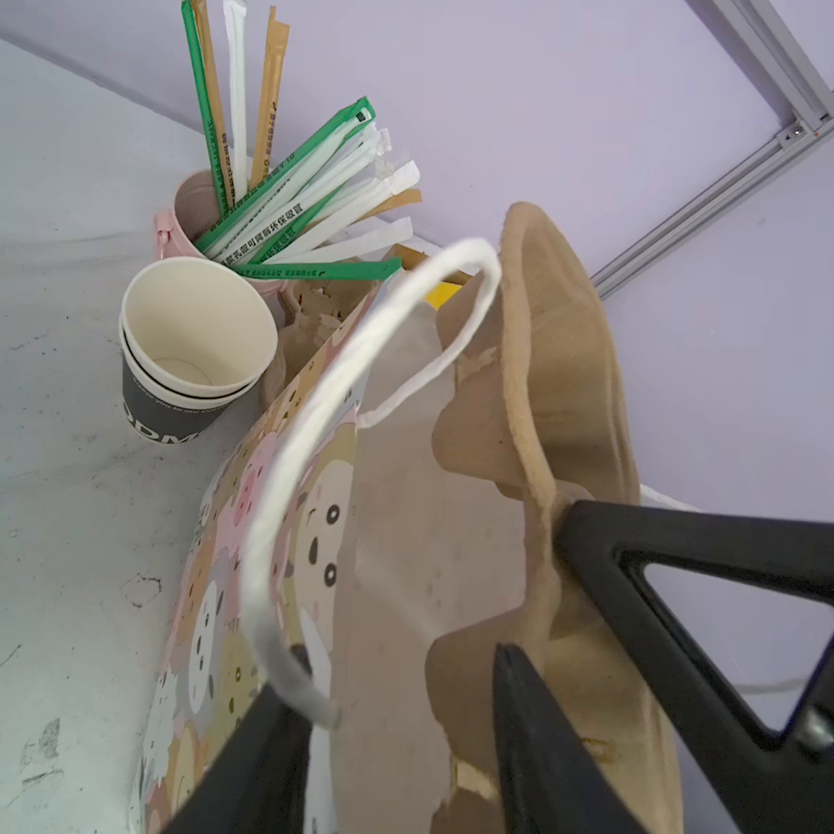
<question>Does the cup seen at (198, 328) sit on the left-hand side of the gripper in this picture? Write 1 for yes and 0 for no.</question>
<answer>1</answer>
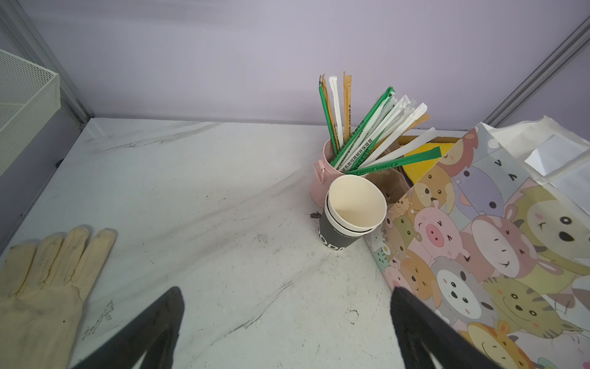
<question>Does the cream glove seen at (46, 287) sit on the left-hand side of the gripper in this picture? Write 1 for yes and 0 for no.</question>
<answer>1</answer>
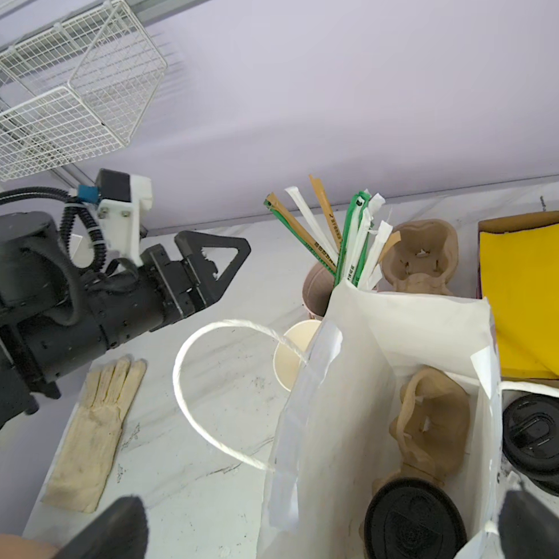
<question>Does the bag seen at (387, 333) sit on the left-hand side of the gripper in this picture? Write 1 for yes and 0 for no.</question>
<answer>0</answer>
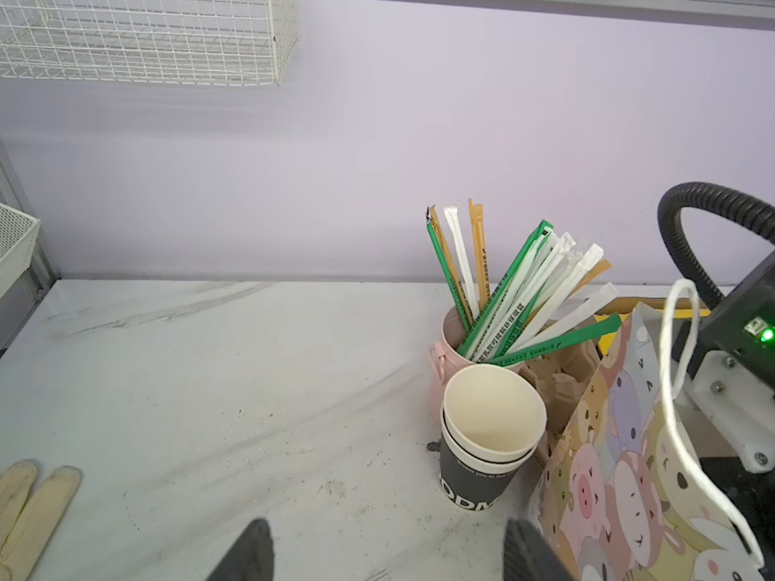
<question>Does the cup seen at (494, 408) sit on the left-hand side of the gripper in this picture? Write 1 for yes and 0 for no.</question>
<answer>0</answer>
